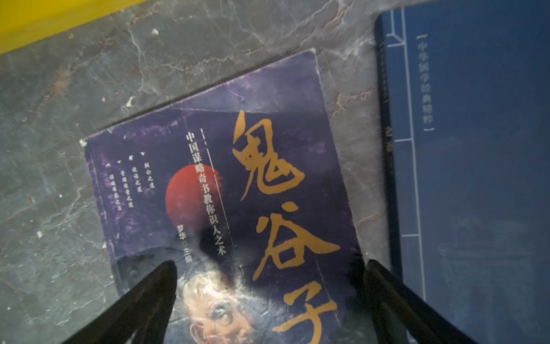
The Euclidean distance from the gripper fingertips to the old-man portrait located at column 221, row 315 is 5.1 cm.
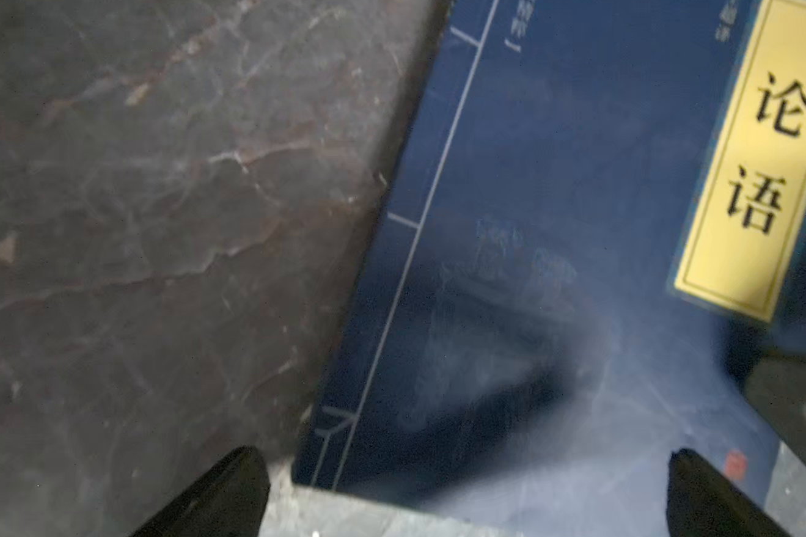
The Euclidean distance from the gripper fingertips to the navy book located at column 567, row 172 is 7.8 cm.
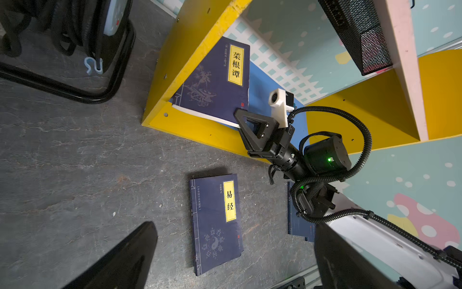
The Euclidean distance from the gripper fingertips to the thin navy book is 22.6 cm.
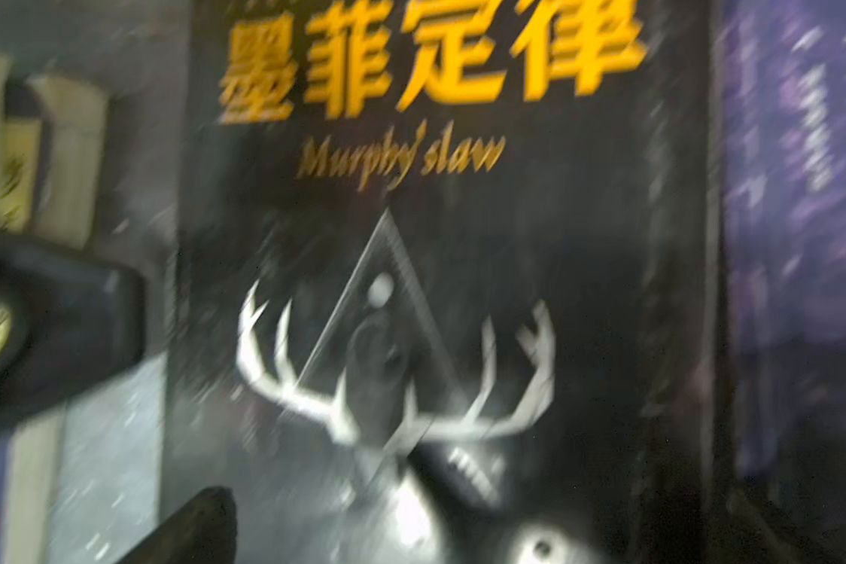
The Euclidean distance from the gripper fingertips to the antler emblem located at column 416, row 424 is 3.4 cm.
